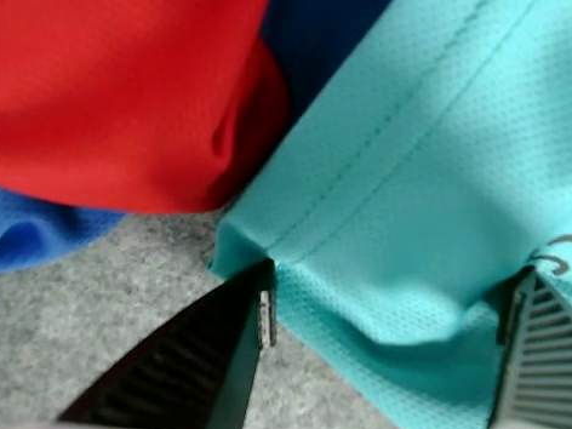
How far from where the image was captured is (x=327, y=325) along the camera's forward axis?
12.0 cm

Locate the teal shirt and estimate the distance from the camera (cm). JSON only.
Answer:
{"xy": [459, 146], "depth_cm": 10.1}

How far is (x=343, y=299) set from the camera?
118 millimetres

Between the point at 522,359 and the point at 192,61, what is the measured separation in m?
0.074

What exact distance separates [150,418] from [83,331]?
50 mm

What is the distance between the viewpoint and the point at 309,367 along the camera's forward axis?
127 millimetres

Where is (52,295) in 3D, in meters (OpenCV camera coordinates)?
(-0.051, 0.018, 0.124)

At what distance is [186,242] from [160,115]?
0.042 meters

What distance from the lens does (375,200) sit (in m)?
0.108

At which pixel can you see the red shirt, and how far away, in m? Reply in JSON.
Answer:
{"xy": [97, 38], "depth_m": 0.084}

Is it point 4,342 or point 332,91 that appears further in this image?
point 4,342

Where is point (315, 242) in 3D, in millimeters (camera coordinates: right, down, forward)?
(6, 6, 114)

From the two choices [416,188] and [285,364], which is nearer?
[416,188]

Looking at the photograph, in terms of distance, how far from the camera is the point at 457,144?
0.101 meters

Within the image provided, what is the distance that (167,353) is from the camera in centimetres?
9.5

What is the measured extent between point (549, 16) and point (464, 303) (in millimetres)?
58

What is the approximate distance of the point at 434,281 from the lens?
0.375 ft

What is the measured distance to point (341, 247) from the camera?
11.3cm

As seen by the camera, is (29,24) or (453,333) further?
(453,333)
